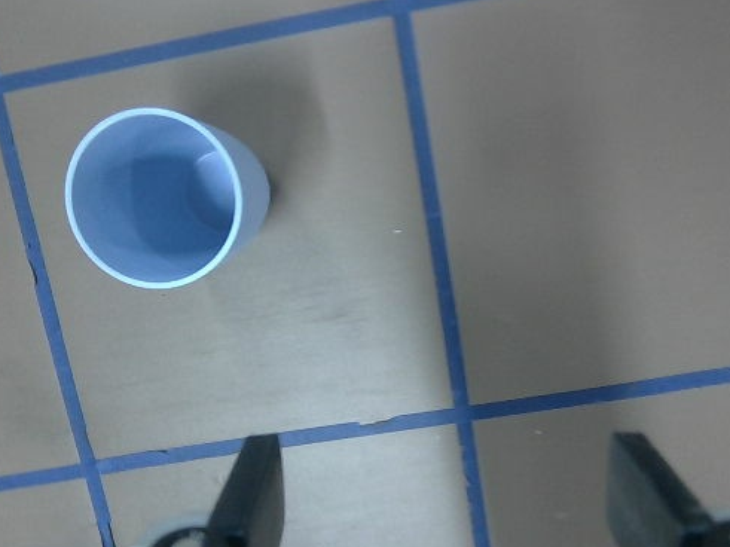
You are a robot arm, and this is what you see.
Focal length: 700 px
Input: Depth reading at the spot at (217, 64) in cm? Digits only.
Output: 40.2
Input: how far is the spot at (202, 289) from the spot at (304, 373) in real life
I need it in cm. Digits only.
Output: 8.0
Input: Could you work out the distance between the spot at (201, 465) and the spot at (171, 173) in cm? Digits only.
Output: 18.3
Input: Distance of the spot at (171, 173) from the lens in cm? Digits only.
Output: 40.0
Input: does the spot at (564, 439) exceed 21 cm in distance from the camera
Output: yes
